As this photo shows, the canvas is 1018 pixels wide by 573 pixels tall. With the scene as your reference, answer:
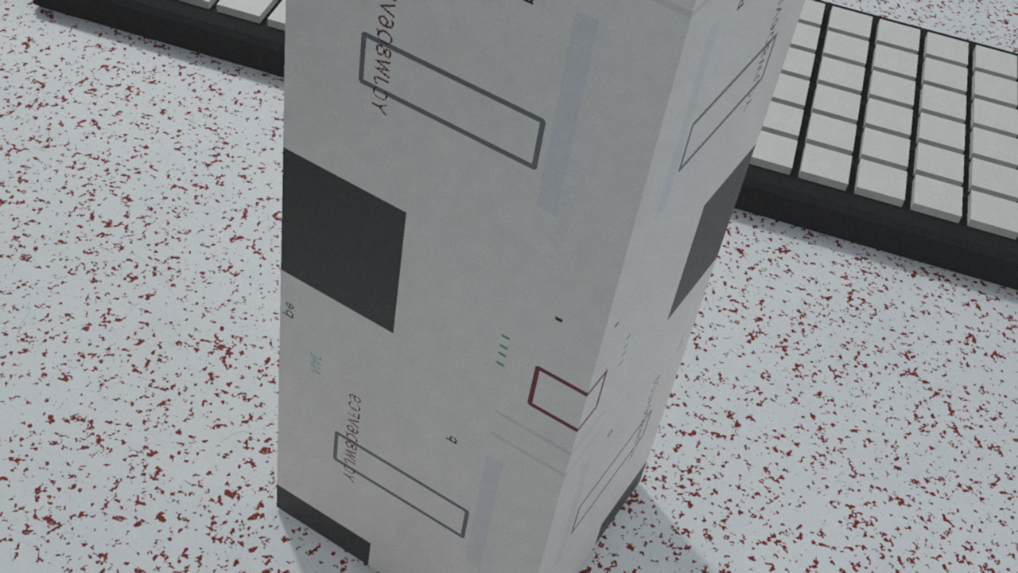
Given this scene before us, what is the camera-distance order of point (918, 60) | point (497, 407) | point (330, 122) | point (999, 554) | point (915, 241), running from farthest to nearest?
point (918, 60), point (915, 241), point (999, 554), point (497, 407), point (330, 122)

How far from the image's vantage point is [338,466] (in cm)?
29.8

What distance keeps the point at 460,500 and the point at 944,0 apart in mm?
381

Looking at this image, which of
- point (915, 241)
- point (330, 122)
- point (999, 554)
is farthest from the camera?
point (915, 241)

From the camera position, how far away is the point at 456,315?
0.244 metres

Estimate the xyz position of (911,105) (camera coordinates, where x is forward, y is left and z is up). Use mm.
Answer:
(464, -145, 65)

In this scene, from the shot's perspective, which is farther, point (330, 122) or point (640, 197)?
point (330, 122)

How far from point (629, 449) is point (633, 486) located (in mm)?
37

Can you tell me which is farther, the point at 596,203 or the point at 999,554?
the point at 999,554

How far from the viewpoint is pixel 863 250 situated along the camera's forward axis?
16.89 inches

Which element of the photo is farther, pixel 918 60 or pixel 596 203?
pixel 918 60

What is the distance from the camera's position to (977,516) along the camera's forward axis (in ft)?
1.163

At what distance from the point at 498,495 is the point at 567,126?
9.6 centimetres

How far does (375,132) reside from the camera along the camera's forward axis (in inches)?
8.97

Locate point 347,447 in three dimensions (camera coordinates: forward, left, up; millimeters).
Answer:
(291, 36, -36)

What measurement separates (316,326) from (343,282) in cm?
1.8

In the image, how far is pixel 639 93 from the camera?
0.192m

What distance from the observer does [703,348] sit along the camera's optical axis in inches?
15.20

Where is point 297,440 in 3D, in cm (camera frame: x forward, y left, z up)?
(30.1, 4.9, -3.6)

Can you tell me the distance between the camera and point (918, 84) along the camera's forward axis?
480 millimetres

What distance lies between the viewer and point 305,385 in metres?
0.286

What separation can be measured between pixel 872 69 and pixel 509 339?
0.291m

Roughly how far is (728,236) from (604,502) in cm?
14.2
